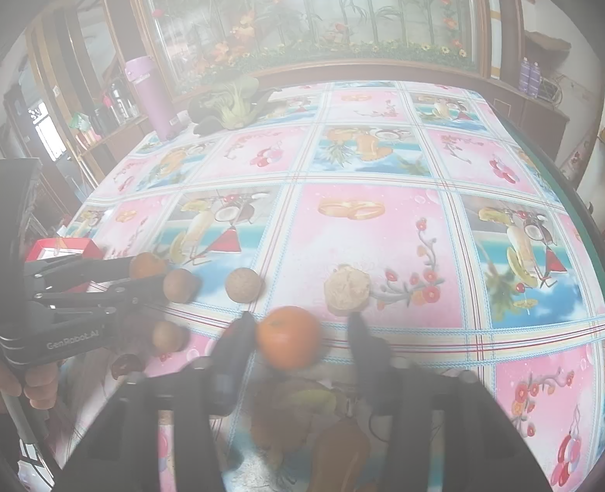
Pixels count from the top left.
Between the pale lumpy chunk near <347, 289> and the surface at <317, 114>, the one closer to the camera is the pale lumpy chunk near <347, 289>.
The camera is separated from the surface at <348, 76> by 36 inches.
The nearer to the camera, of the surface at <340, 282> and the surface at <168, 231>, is the surface at <340, 282>.
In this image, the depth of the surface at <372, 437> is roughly 3 inches.
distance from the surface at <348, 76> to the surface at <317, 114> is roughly 34 inches
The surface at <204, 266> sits 7 inches from the camera.
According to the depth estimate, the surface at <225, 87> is 12 inches from the camera.
